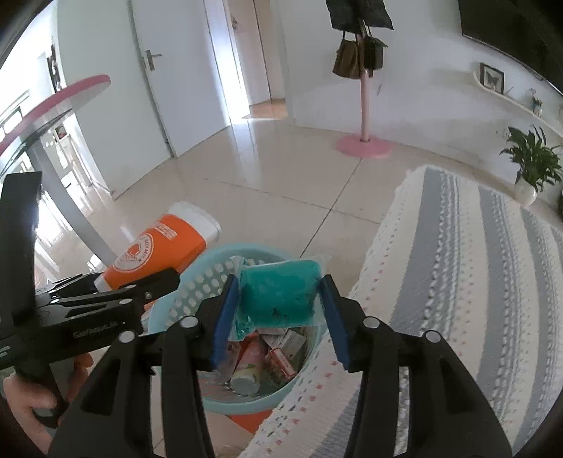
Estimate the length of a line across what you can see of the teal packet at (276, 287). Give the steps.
True span ≈ 3.9 cm
Edges: (274, 262), (280, 328)
Span in pixels = √((280 - 274)² + (328 - 262)²) = 66 px
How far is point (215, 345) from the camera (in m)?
0.067
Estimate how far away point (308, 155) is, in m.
1.288
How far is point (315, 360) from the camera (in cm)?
18.0
